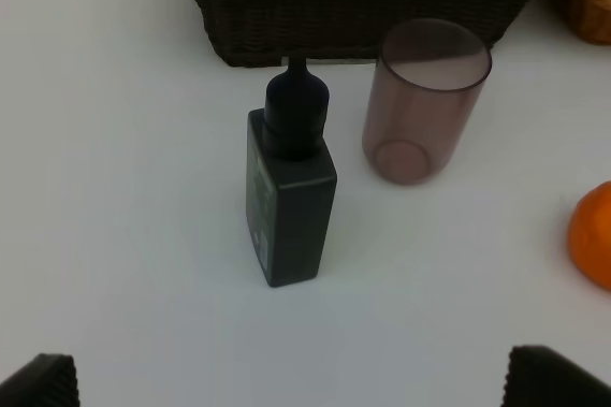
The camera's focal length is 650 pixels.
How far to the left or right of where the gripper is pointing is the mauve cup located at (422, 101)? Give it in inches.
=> For the mauve cup located at (422, 101): 3.4 inches to the right.
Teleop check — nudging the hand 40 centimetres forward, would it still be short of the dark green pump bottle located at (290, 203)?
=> no
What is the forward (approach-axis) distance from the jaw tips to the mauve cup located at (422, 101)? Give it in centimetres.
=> 28.2 centimetres forward.
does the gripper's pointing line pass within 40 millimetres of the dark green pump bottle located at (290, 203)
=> no
